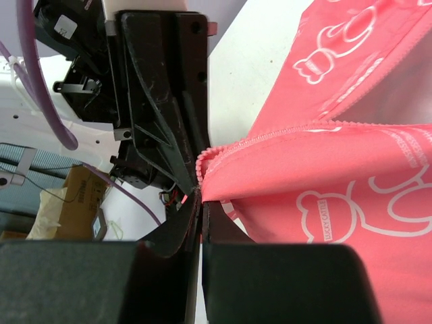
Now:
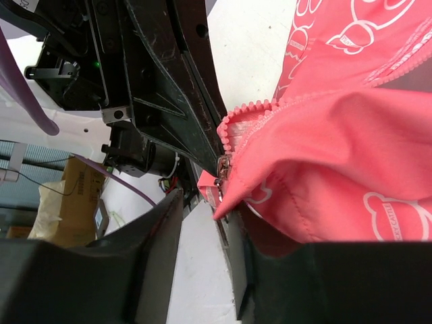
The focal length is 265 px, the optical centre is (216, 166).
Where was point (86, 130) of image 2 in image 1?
[97, 141]
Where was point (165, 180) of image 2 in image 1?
[166, 193]
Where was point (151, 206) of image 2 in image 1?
[151, 217]
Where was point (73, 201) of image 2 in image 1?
[73, 208]
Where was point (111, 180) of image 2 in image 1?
[114, 190]
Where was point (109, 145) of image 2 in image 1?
[116, 157]
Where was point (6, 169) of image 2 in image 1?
[13, 172]
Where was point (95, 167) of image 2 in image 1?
[101, 177]
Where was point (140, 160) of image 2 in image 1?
[144, 172]
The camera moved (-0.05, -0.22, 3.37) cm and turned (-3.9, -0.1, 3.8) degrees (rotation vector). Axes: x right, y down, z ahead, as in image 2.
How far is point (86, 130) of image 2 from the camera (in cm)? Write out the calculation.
Same point in image 1: (97, 141)
Lens distortion: small
Without the rotation = (97, 141) rotated by (3.9, 0.1, -3.8) degrees = (95, 131)
Shift in x = 95 − 86 = 9 px, too small to triangulate
Depth by eye ≈ 42.2 cm
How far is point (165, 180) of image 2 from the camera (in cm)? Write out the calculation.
Same point in image 1: (166, 193)
Lens distortion: small
Without the rotation = (166, 193) rotated by (3.9, 0.1, -3.8) degrees = (168, 178)
Shift in x = 168 − 165 = 3 px, too small to triangulate
Depth by eye ≈ 54.6 cm
